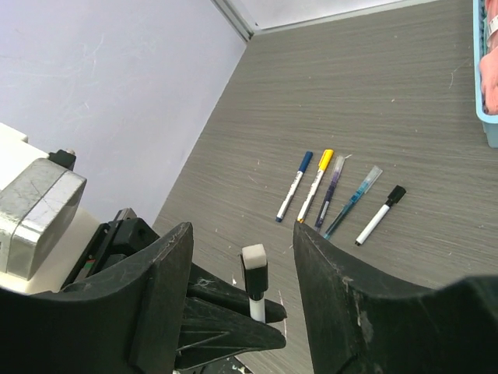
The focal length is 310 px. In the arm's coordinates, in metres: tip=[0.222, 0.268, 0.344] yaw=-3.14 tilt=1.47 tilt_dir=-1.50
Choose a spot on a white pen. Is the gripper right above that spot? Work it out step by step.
White pen: pixel (398, 191)
Spot straight below the gripper: (258, 238)
Gap right in the picture ≈ 0.046 m
Gap up in the picture ≈ 0.168 m
Picture right, in the arm's axes = (cos(yaw), sin(yaw)) = (cos(-3.14), sin(-3.14)) = (-1.000, -0.002)
Picture up, in the arm's axes = (-sin(yaw), cos(yaw)) = (0.002, -1.000)
Move = gap right × picture right + gap up × picture up = 0.046 × (-1.000, -0.002) + 0.168 × (0.002, -1.000) = (-0.046, -0.168) m
New position = tip + move = (0.222, 0.268) + (-0.046, -0.168) = (0.176, 0.100) m
Distance to move = √((-0.046)² + (-0.168)²) = 0.174 m
Lined up (within 0.02 m)? 0.174 ≥ 0.02, so no
